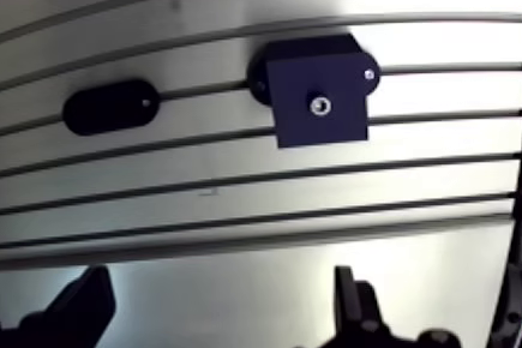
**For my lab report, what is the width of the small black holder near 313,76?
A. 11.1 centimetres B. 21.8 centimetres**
A. 11.1 centimetres

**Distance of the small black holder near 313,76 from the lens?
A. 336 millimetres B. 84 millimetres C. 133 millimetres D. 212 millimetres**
A. 336 millimetres

